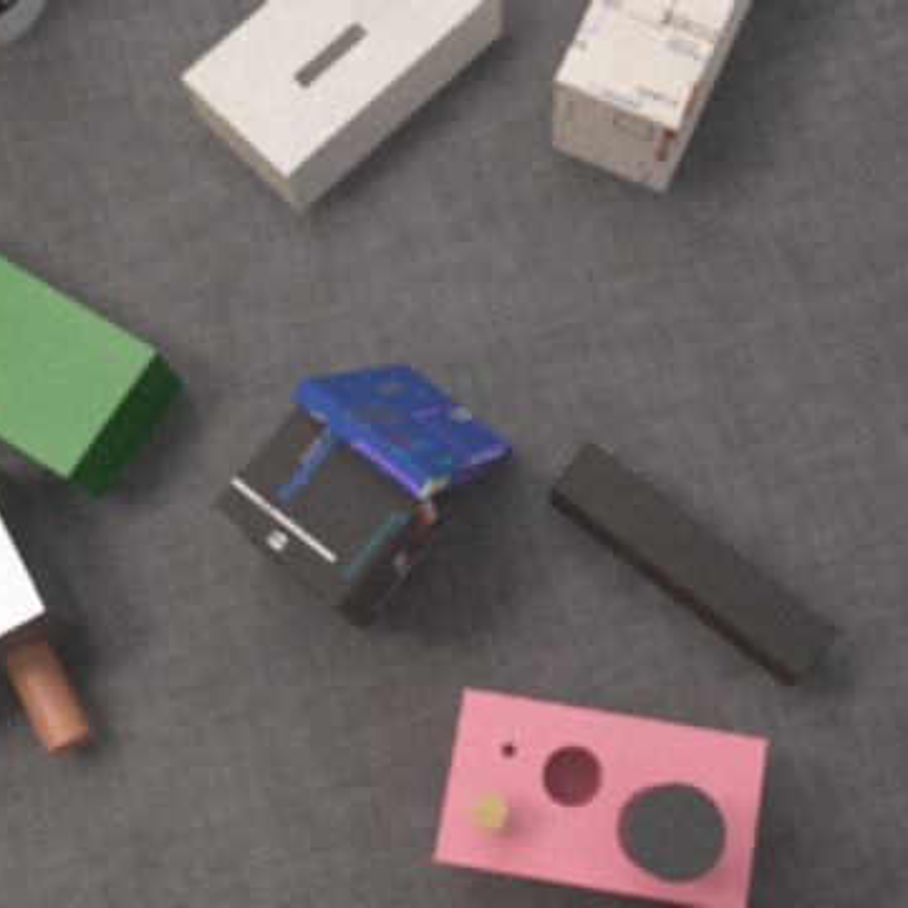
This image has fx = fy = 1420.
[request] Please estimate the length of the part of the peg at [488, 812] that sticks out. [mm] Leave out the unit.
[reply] 18
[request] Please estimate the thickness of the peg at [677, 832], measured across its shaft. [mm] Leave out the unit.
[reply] 26
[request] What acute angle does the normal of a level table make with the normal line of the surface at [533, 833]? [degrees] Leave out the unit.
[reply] 0
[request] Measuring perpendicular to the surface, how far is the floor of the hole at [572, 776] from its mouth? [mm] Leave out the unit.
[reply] 27
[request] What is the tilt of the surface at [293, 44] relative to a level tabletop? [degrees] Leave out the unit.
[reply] 0
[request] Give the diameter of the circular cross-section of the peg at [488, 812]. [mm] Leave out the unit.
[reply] 11
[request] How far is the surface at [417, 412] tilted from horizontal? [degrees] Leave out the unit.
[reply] 64
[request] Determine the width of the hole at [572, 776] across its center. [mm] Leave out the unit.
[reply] 19
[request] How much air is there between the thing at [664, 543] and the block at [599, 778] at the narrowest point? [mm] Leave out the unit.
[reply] 23
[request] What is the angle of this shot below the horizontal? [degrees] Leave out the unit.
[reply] 76
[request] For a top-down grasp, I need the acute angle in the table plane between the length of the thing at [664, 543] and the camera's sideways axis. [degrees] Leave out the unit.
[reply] 39
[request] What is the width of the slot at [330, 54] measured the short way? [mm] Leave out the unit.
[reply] 7
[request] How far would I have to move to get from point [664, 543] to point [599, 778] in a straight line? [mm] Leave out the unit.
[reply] 78
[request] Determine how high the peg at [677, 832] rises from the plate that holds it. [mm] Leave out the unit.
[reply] 57
